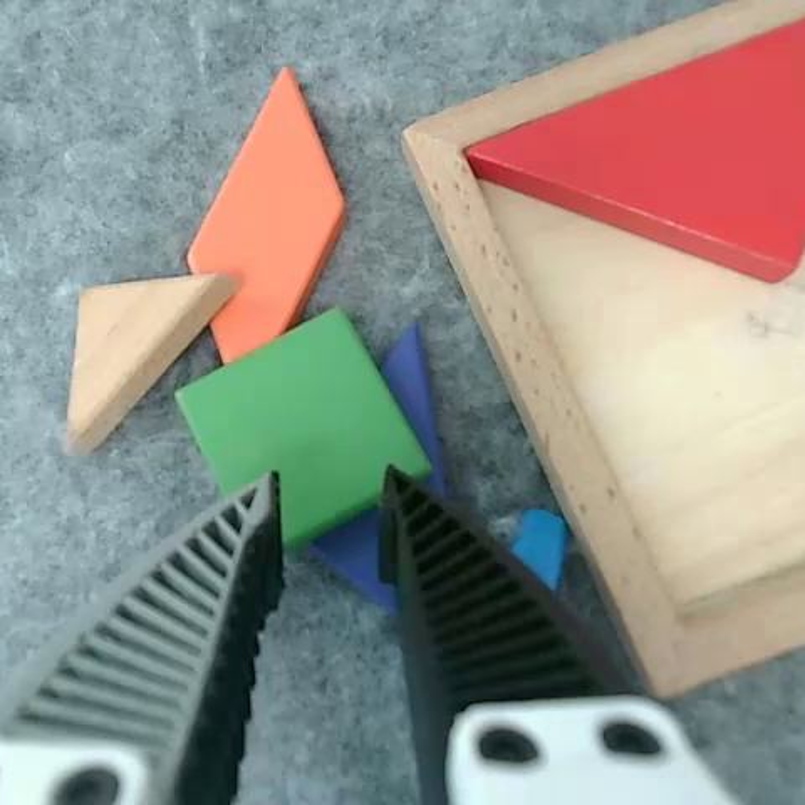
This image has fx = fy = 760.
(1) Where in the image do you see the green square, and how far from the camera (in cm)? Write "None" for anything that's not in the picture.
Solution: (299, 420), 13.7 centimeters
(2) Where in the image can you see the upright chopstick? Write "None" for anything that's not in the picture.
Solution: None
